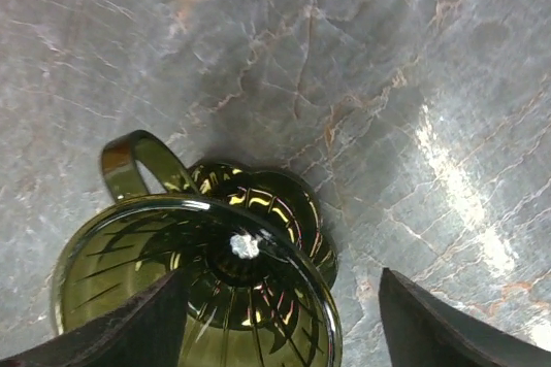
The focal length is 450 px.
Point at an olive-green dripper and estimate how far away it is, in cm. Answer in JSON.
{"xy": [280, 336], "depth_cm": 19.3}
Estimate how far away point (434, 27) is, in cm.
18.3
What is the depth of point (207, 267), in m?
0.224
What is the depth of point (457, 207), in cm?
20.9
